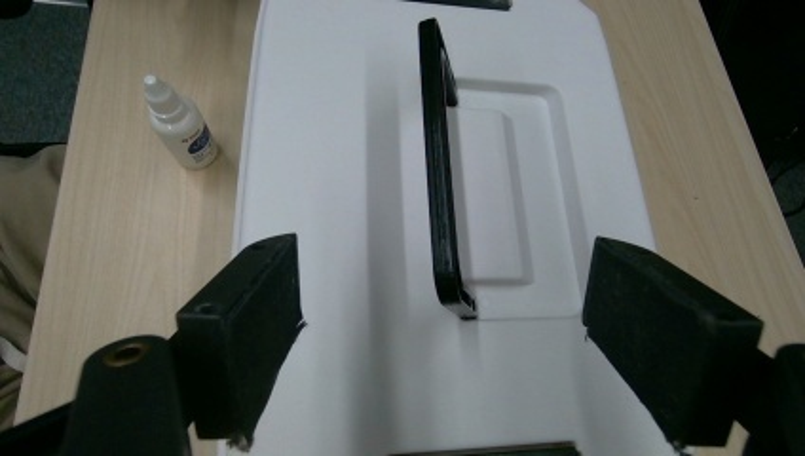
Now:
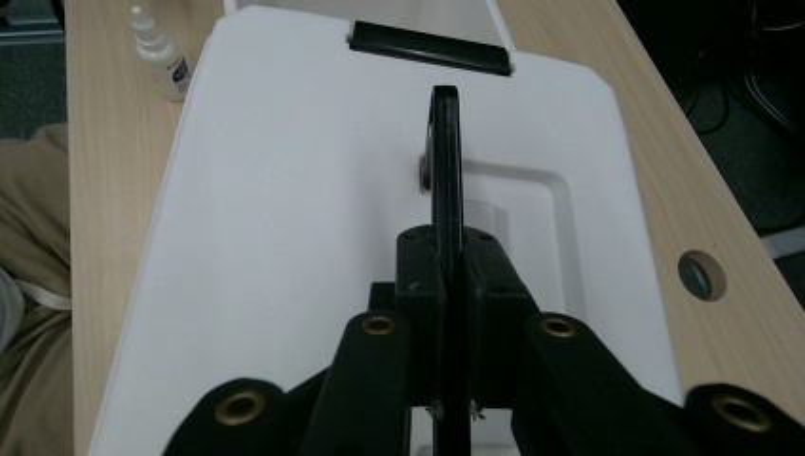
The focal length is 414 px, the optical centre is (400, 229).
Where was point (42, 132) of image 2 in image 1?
[44, 155]
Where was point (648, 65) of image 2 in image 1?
[766, 202]
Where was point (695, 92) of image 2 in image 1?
[777, 168]
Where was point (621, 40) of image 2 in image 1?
[738, 163]
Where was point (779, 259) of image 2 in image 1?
out of view
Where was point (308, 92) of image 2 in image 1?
out of view
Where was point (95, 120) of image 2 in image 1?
[93, 179]
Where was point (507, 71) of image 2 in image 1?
moved
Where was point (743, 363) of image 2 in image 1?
out of view
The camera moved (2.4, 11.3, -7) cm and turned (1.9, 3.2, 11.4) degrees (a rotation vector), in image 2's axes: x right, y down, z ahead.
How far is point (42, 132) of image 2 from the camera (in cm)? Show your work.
Same point in image 1: (44, 155)
Lens distortion: small
Corrected for the turn = (44, 155) rotated by (-1.9, -3.2, -11.4) degrees = (-4, 243)
Shift in y = 243 - 132 = 111 px
Pixels from centre = 243 - 229 = 14 px
Depth = (focal length · move down - pixels from centre · move ahead) / shift = (414 · 11.3 - 14 · (-7)) / 111 = (4678.2 - (-98)) / 111 = 4776.2 / 111 = 43.0 cm
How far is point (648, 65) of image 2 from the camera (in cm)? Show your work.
Same point in image 1: (766, 202)
Lens distortion: small
Corrected for the turn = (766, 202) rotated by (-1.9, -3.2, -11.4) degrees = (715, 151)
Shift in y = 151 - 65 = 86 px
Pixels from centre = 151 - 229 = -78 px
Depth = (focal length · move down - pixels from centre · move ahead) / shift = (414 · 11.3 - (-78) · (-7)) / 86 = (4678.2 - 546) / 86 = 4132.2 / 86 = 48.0 cm
